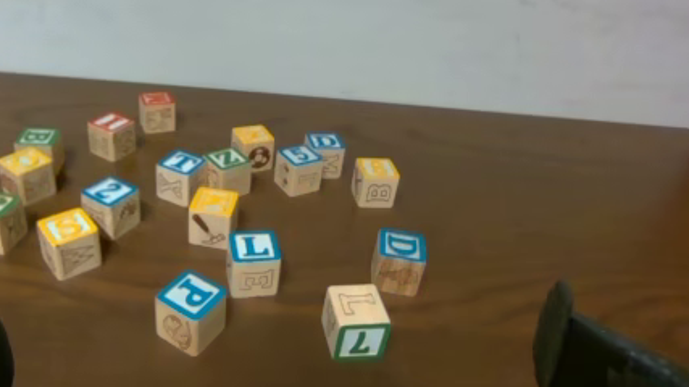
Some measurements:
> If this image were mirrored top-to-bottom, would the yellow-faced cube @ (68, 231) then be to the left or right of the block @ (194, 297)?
left
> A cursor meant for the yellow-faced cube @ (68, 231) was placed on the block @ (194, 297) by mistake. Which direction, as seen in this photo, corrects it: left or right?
left
